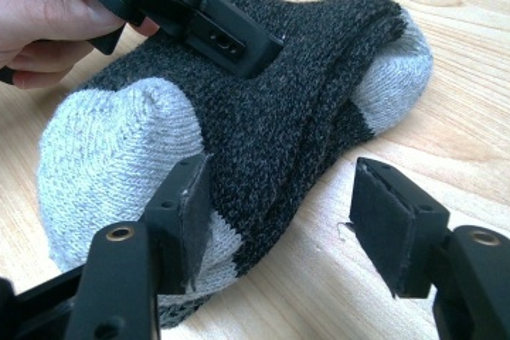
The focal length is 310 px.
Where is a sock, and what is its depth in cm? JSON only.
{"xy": [285, 135], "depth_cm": 12.3}
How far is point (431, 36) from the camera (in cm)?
18.7
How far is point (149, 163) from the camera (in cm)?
10.1
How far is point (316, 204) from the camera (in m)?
0.14
